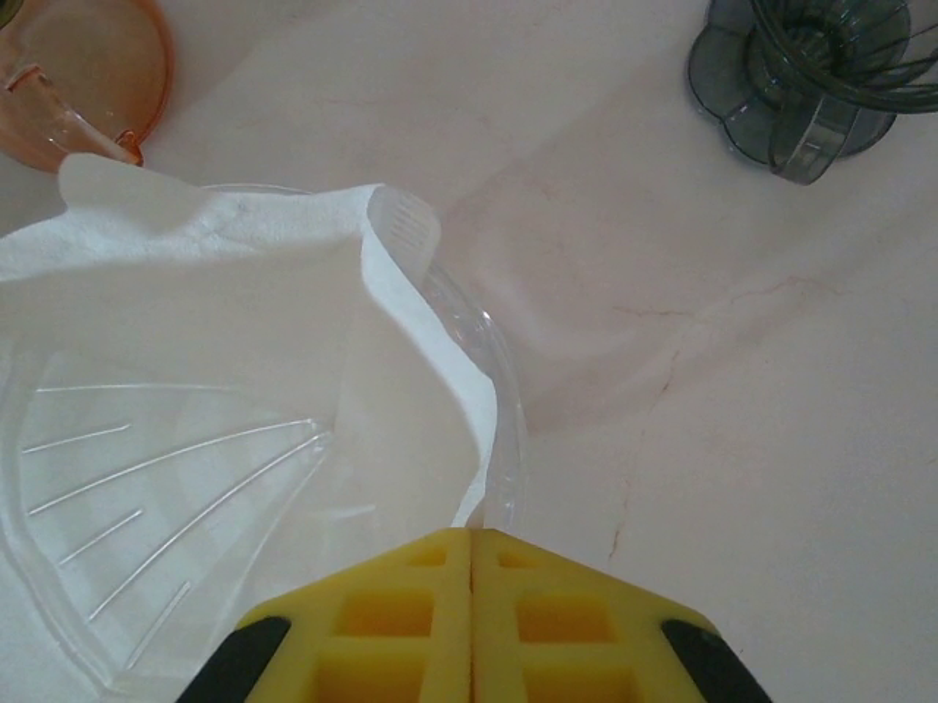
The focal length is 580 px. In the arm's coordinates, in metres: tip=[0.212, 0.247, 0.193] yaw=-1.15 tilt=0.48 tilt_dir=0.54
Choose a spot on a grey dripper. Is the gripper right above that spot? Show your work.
Grey dripper: pixel (815, 75)
Spot straight below the gripper: (495, 425)
Gap right in the image ≈ 0.104 m
Gap up in the image ≈ 0.124 m
Image right, in the arm's axes = (cos(yaw), sin(yaw)) = (cos(-1.15), sin(-1.15)) = (0.408, -0.913)
Image up, in the arm's axes = (-sin(yaw), cos(yaw)) = (0.913, 0.408)
Move = gap right * image right + gap up * image up = 0.104 * (0.408, -0.913) + 0.124 * (0.913, 0.408) = (0.156, -0.044) m
Goal = tip + move = (0.212, 0.247) + (0.156, -0.044) = (0.368, 0.203) m
Distance to move = sqrt(0.156^2 + (-0.044)^2) = 0.162 m
Lined up (within 0.02 m)? 0.162 >= 0.02, so no
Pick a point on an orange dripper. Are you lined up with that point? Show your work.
Orange dripper: pixel (75, 75)
Spot straight below the gripper: (495, 425)
Gap right in the image ≈ -0.206 m
Gap up in the image ≈ 0.170 m
Image right, in the arm's axes = (cos(yaw), sin(yaw)) = (cos(-1.15), sin(-1.15)) = (0.408, -0.913)
Image up, in the arm's axes = (-sin(yaw), cos(yaw)) = (0.913, 0.408)
Move = gap right * image right + gap up * image up = -0.206 * (0.408, -0.913) + 0.170 * (0.913, 0.408) = (0.071, 0.257) m
Goal = tip + move = (0.212, 0.247) + (0.071, 0.257) = (0.283, 0.504) m
Distance to move = sqrt(0.071^2 + 0.257^2) = 0.267 m
Lined up (within 0.02 m)? 0.267 >= 0.02, so no
